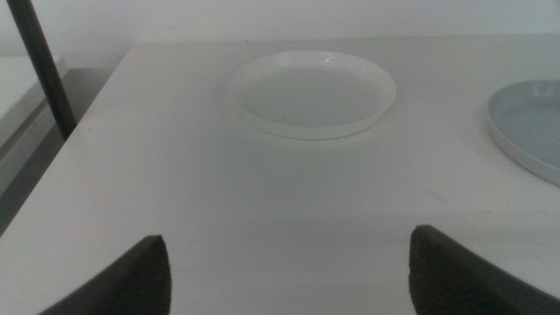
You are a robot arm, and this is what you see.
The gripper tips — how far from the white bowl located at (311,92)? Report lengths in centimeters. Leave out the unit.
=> 36.4
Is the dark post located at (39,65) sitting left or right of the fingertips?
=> left
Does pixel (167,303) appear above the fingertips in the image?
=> no
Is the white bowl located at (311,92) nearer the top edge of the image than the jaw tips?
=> yes
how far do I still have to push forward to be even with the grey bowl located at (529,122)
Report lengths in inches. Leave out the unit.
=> 11.3
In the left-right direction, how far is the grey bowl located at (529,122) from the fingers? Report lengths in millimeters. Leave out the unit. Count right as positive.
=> 249
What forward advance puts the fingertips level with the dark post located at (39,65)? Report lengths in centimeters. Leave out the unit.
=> 28.3
